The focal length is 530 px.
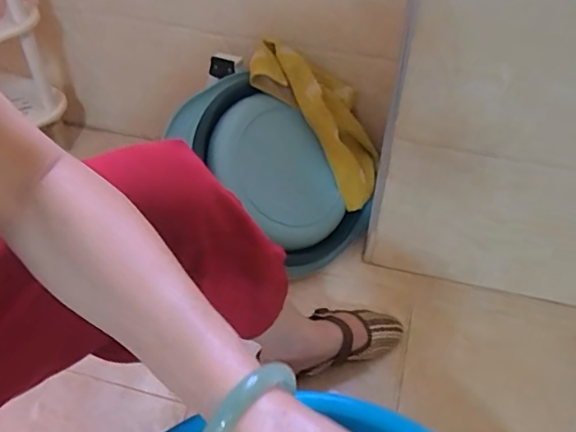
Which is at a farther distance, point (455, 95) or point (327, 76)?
point (327, 76)

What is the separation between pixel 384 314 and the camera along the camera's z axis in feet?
2.862

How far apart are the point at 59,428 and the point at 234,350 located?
0.607m

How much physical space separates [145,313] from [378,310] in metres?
0.663

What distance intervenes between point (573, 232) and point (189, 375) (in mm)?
782

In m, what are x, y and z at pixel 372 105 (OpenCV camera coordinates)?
(0.160, -0.209, 1.003)

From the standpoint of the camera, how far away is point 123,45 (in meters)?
1.103

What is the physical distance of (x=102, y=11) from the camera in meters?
1.070

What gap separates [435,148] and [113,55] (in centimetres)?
71.7

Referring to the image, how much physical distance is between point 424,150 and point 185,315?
596 mm

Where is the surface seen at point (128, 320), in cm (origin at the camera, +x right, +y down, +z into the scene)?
(-9.4, 6.2, 31.2)

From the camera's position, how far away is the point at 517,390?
2.604 feet

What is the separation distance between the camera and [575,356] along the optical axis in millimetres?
861

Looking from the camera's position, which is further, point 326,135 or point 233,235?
point 326,135

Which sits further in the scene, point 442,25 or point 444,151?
point 444,151

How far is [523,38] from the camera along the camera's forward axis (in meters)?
0.638

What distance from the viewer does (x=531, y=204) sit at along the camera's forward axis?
829 mm

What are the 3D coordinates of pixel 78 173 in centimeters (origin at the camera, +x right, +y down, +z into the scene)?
(-13.8, -2.8, 35.0)

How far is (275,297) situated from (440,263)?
460 mm

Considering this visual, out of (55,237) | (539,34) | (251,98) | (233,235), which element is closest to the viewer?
(55,237)

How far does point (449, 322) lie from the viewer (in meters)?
0.883

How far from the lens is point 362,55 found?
98.9cm

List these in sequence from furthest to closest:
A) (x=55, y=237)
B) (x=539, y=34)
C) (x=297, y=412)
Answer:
1. (x=539, y=34)
2. (x=55, y=237)
3. (x=297, y=412)
